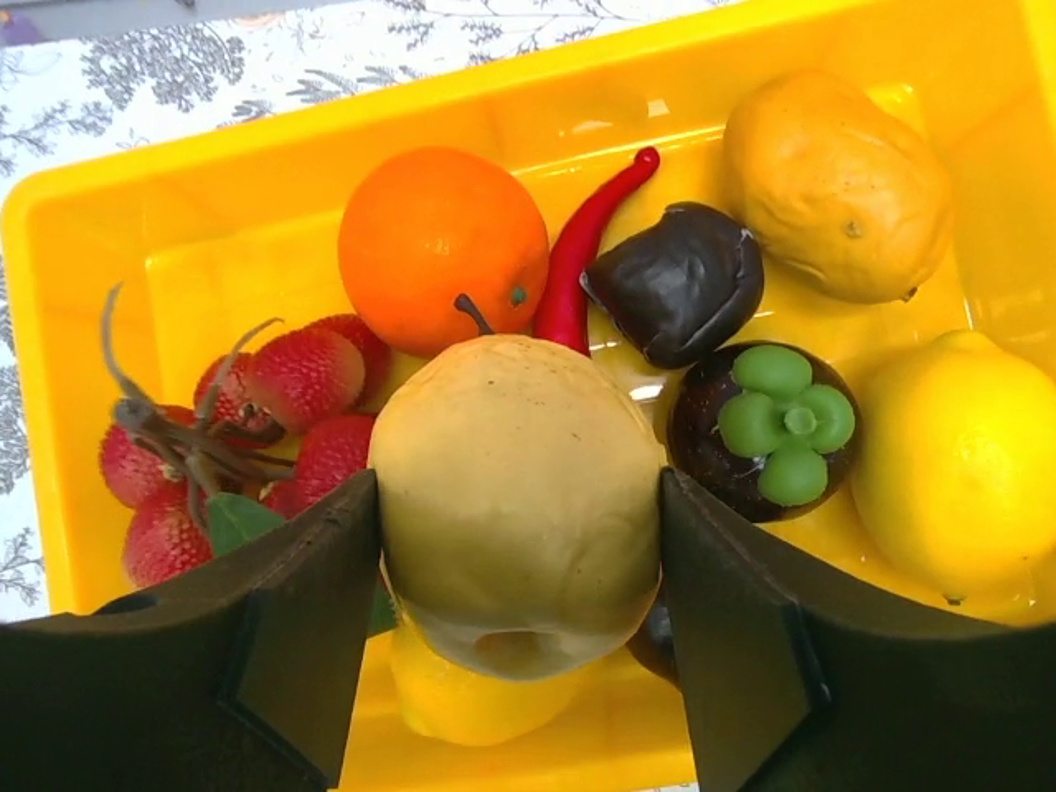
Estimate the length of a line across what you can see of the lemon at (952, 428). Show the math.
True span ≈ 9.1 cm
Edge pixels: (952, 332), (952, 601)
Span in the image = 601 - 332 = 269 px
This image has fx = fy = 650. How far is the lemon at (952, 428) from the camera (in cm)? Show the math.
Distance from the camera = focal length * true span / span in the image = 650 * 9.1 / 269 = 22.0 cm
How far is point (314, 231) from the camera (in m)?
0.28
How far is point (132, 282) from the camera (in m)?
0.28
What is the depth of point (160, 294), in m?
0.29
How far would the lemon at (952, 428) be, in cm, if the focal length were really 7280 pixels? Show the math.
Distance from the camera = focal length * true span / span in the image = 7280 * 9.1 / 269 = 246.3 cm
